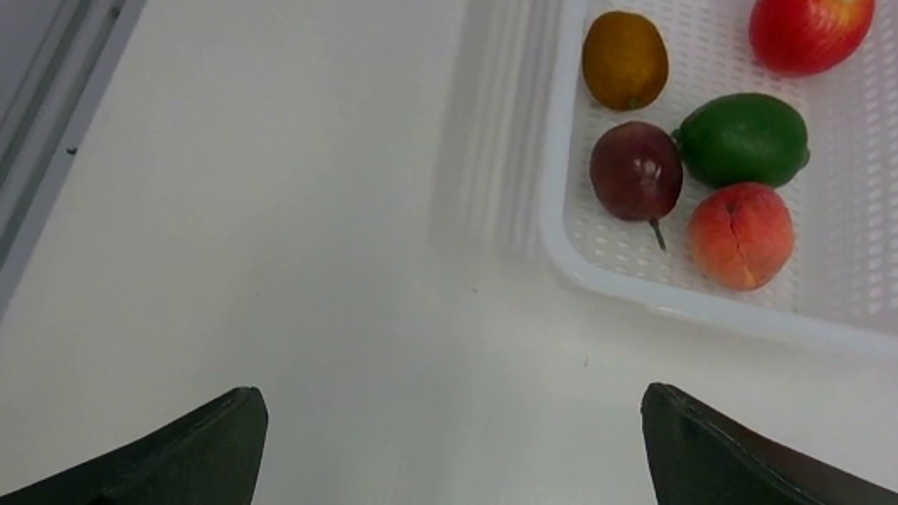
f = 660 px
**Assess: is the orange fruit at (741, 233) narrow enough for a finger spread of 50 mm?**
nope

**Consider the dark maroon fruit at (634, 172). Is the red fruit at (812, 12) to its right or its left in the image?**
right

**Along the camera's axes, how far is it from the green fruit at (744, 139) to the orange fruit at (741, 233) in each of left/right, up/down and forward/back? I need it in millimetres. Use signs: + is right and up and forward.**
-11, -62, -19

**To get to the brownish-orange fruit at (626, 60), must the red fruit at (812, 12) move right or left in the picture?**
left

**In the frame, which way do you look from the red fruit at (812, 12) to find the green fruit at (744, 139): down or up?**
down

